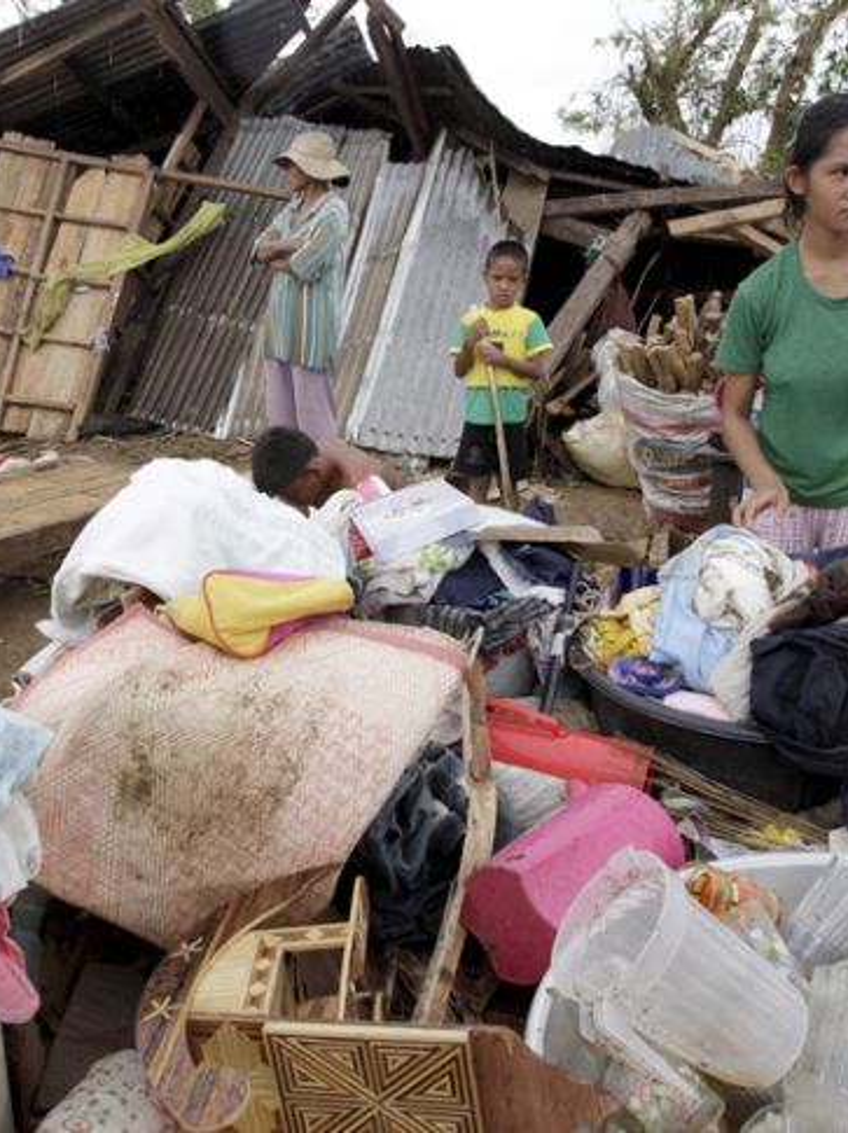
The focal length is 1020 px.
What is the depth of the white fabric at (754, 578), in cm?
276.2
